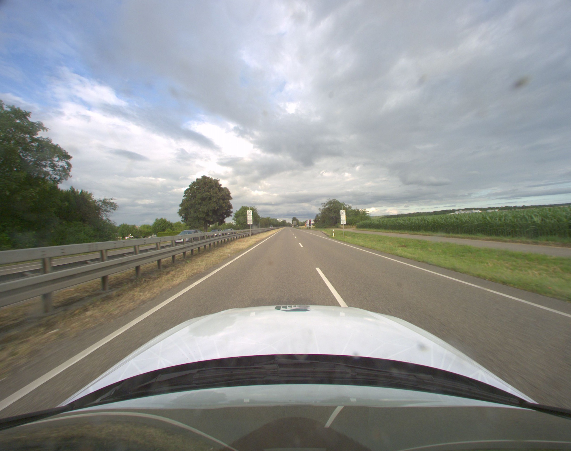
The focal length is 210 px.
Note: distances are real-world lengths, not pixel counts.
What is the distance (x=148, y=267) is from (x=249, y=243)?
11384 millimetres

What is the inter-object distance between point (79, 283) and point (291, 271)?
516 centimetres

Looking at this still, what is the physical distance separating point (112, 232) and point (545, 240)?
34.1 metres

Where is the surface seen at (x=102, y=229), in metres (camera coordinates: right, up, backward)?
(-18.58, -0.50, -21.29)

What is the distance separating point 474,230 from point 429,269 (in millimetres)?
13852

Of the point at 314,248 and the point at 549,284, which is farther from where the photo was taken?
the point at 314,248

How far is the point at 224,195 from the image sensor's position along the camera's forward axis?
48995 millimetres

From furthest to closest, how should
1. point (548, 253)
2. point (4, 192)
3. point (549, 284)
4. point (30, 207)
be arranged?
point (30, 207)
point (4, 192)
point (548, 253)
point (549, 284)

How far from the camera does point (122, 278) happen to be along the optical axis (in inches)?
256

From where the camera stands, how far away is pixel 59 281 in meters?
3.66

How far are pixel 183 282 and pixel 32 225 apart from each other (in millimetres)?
20530

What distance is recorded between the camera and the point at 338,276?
6.48 meters

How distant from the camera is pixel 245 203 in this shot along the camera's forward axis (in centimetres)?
2566

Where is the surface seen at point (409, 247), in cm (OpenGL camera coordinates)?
(827, -156, -1472)

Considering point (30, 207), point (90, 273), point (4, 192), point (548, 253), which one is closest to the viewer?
point (90, 273)

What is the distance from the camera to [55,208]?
1645 cm

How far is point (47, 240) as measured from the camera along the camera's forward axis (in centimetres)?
1663

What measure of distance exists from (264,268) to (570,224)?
15.5m

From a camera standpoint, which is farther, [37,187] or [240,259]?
[37,187]

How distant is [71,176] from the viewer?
17.7 m

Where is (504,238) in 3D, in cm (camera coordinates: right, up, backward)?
(1355, -91, -1349)

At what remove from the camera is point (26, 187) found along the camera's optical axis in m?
14.2

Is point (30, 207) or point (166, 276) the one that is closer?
point (166, 276)
